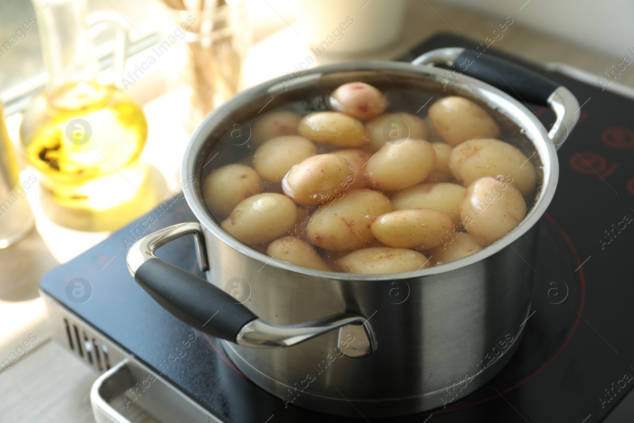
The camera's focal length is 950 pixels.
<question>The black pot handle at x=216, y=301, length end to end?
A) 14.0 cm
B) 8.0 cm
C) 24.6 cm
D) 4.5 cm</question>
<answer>A</answer>
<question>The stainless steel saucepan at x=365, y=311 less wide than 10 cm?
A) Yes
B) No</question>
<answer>B</answer>
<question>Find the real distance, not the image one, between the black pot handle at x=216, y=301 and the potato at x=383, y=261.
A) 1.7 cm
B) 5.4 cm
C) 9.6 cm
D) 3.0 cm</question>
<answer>C</answer>
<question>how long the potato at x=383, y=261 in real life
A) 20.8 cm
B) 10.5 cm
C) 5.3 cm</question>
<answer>C</answer>
